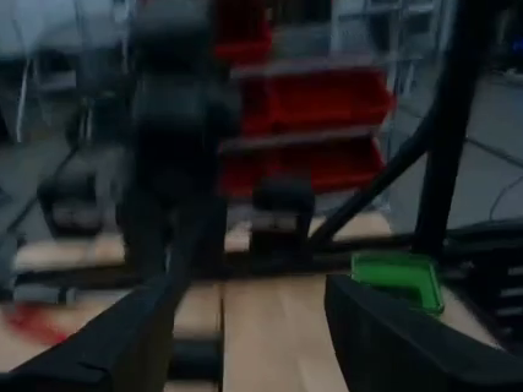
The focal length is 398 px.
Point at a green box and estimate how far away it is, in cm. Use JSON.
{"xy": [397, 276], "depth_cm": 58.7}
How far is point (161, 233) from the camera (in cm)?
24.8
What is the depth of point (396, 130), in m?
2.009
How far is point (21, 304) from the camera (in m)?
0.636
